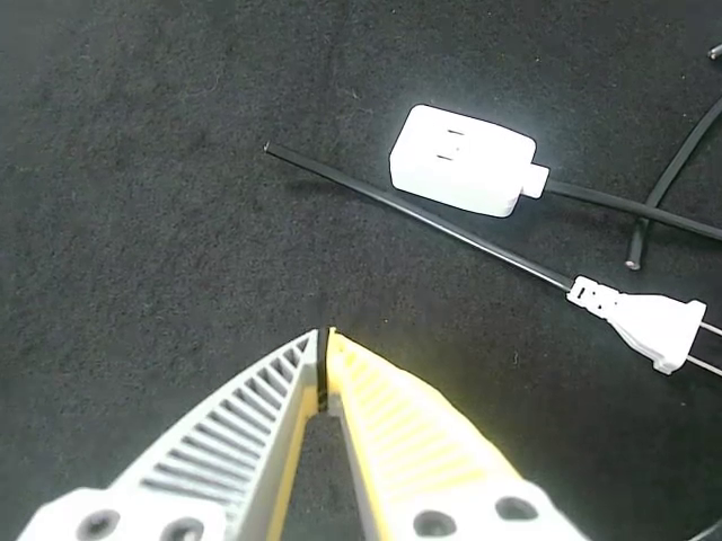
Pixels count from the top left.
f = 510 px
distance from camera to point 562,63, in cm? Answer: 22
distance from camera to point 143,396, in cm? Answer: 19
distance from camera to point 195,165, in cm? Answer: 23
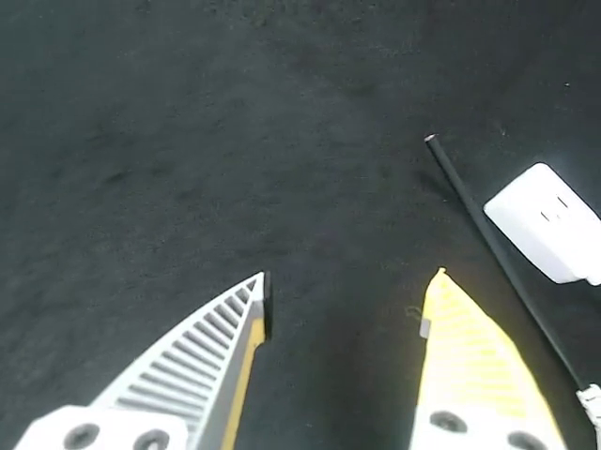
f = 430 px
distance from camera to point 255,204, in cm? Answer: 20
distance from camera to point 325,268, in cm? Answer: 19
distance from camera to point 550,243, in cm? Answer: 18
